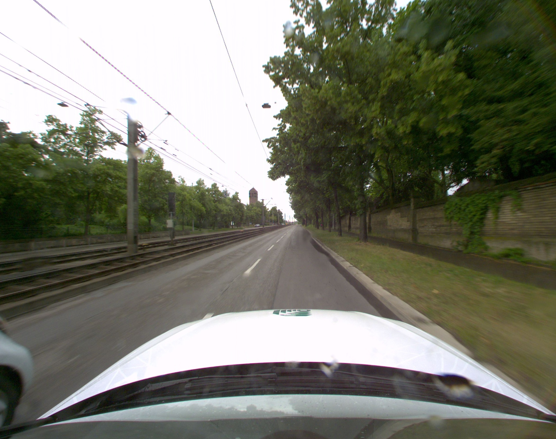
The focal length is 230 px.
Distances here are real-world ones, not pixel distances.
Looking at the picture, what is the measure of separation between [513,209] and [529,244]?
49.2 inches

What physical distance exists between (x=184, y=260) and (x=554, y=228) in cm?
1213

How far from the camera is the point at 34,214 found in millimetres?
24206

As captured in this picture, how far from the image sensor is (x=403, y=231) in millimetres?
15312

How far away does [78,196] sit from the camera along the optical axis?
21.9 metres

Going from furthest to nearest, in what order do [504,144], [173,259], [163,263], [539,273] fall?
[173,259] → [163,263] → [504,144] → [539,273]

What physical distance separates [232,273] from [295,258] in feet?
11.7

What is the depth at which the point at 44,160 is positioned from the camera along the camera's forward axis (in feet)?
55.4

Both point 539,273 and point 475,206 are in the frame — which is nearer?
point 539,273

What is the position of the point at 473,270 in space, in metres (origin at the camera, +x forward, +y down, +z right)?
(5.88, 1.35, 5.22)

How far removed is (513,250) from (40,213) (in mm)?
35324

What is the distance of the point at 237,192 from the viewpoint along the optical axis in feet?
248

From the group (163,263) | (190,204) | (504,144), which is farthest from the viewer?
(190,204)

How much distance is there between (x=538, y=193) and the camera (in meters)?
6.51

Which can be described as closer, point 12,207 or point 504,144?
point 504,144

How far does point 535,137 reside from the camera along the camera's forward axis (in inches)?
204

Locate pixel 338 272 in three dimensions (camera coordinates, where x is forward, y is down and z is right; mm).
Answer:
(6854, 1583, 1835)

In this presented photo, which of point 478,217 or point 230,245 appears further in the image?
point 230,245

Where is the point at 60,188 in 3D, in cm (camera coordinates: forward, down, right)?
(2082, -266, -1868)

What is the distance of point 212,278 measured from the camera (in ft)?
21.5

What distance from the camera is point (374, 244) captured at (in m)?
12.5

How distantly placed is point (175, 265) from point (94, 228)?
3100 centimetres

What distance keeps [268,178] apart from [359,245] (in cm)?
1162
